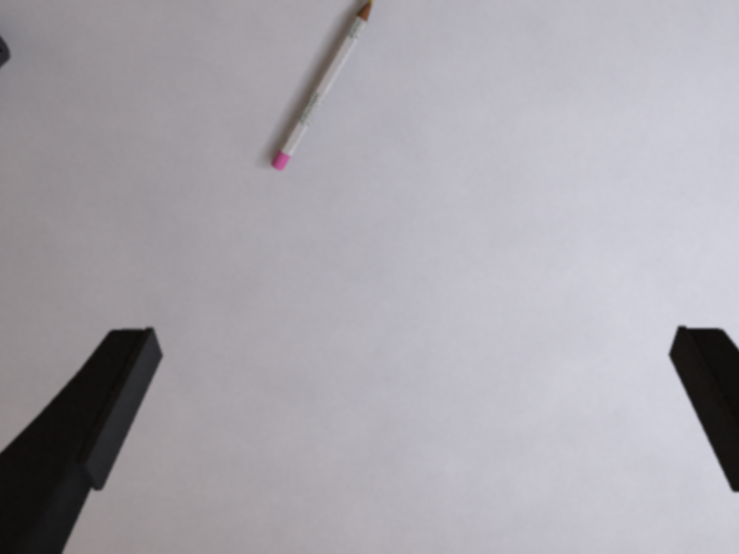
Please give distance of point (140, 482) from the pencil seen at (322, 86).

35.7 cm

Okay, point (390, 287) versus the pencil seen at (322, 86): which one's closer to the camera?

The pencil seen at (322, 86)

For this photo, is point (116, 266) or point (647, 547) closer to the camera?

Point (116, 266)

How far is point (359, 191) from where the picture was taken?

41.9 cm

